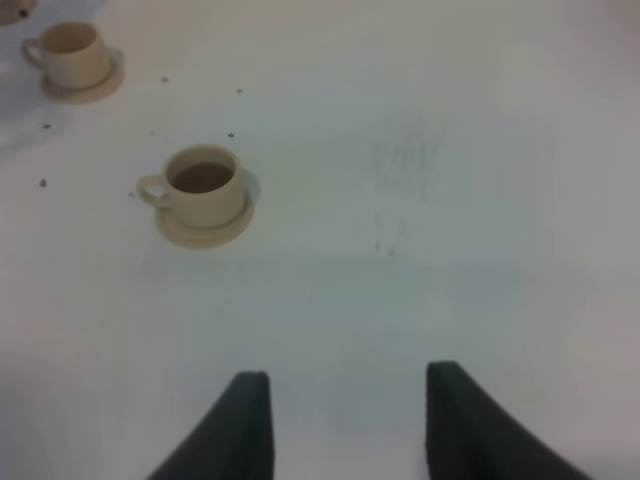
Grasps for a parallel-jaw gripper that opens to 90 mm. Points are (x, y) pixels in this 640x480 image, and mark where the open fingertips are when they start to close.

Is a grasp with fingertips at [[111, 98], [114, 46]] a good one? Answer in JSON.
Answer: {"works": false, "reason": "slips"}

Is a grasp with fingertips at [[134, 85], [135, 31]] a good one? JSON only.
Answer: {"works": false, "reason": "misses"}

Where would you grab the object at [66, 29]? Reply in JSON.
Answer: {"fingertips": [[33, 76], [121, 54]]}

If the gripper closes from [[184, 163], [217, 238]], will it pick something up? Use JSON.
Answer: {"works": true}

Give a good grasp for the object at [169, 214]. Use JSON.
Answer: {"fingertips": [[144, 196], [266, 195]]}

